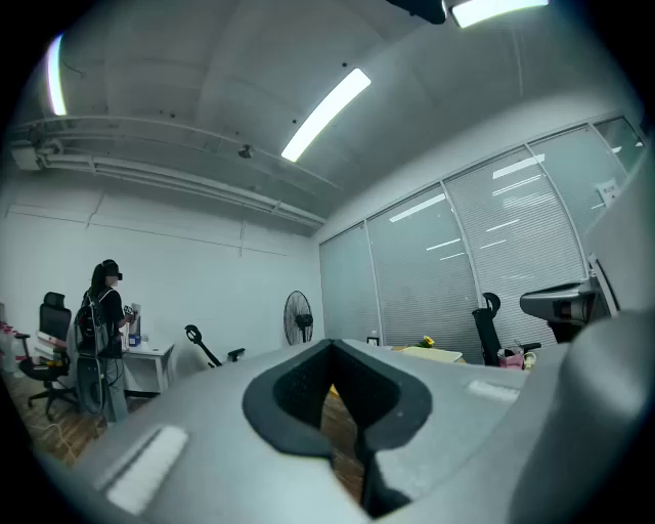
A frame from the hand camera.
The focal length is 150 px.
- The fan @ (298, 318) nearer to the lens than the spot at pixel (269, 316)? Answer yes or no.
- Yes
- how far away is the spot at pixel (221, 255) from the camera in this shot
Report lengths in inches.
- Around 76.8 in.
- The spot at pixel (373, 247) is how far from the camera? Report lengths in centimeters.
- The spot at pixel (373, 247) sits about 197.1 cm away.
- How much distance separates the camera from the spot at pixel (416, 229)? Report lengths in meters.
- Roughly 1.555 m from the viewpoint.
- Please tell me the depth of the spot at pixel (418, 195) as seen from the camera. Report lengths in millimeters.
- The depth is 1553 mm.
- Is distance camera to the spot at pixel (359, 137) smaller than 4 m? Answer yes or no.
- Yes
